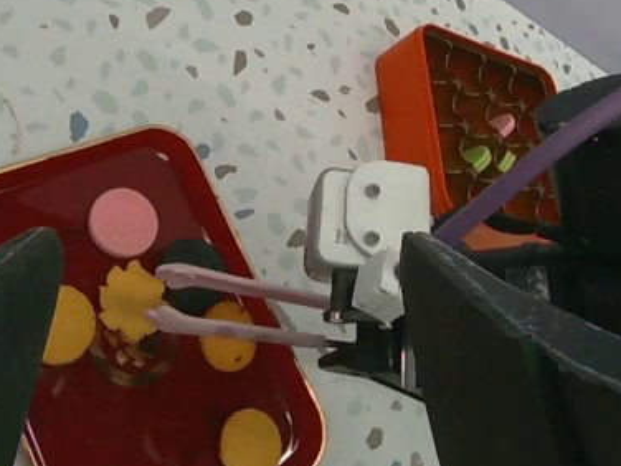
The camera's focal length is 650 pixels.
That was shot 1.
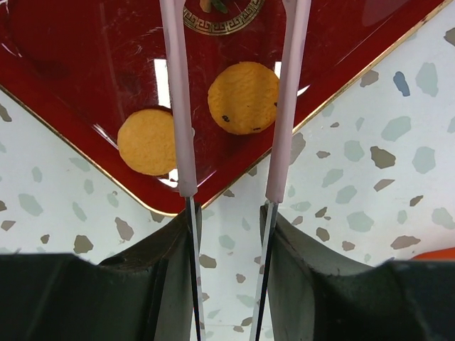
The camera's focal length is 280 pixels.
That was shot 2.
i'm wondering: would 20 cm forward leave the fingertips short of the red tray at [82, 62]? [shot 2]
no
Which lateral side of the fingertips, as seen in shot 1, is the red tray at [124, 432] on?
left
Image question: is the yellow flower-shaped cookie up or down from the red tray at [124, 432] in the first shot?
up
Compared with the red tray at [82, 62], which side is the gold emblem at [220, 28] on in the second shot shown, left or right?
right
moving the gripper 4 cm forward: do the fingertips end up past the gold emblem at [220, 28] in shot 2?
no
